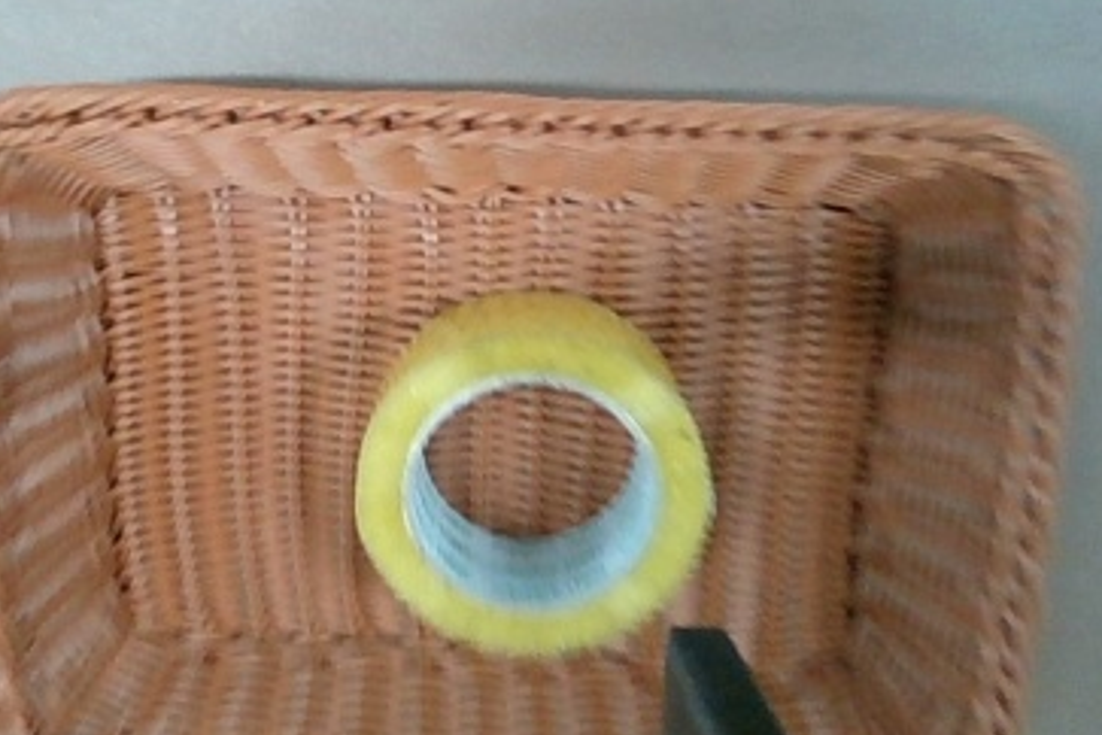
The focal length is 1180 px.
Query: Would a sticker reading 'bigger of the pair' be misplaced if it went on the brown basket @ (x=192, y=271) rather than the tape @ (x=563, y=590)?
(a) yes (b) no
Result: (b) no
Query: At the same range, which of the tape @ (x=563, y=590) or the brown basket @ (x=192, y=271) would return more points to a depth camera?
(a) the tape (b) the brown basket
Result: (b) the brown basket
